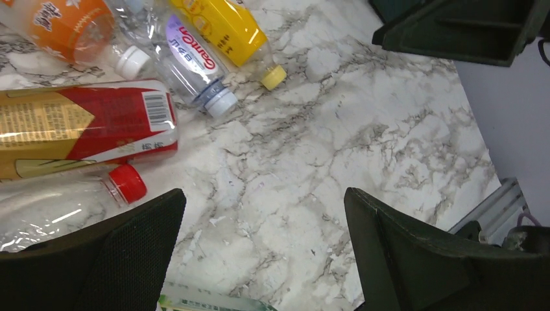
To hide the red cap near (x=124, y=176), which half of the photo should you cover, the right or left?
left
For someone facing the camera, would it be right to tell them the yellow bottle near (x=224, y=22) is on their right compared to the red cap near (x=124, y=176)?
no
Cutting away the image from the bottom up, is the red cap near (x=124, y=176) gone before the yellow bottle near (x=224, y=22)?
yes
